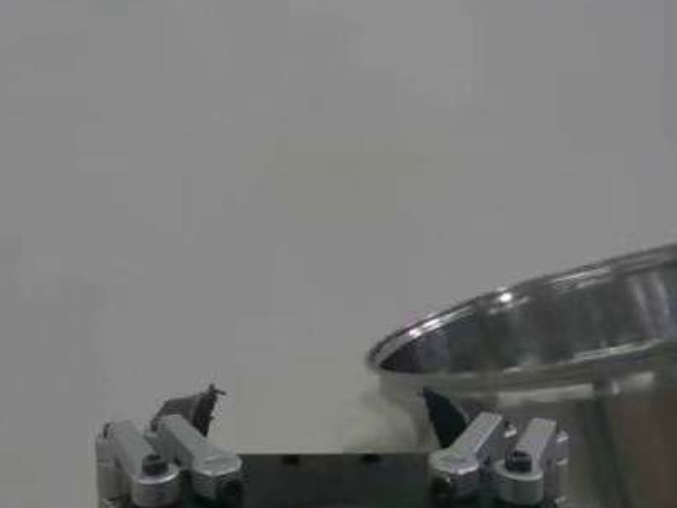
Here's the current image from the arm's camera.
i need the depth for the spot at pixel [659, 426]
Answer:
around 21.1 centimeters
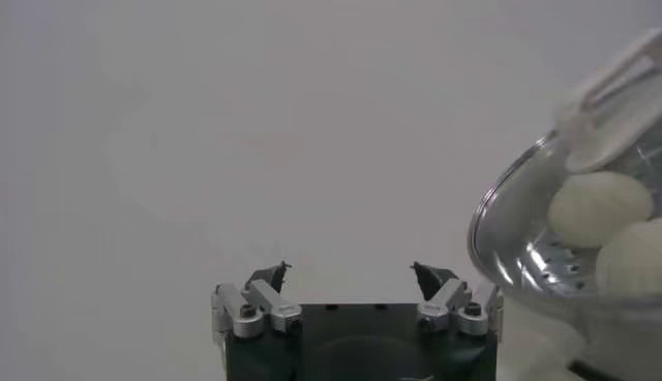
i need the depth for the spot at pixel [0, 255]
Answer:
around 33.5 centimeters
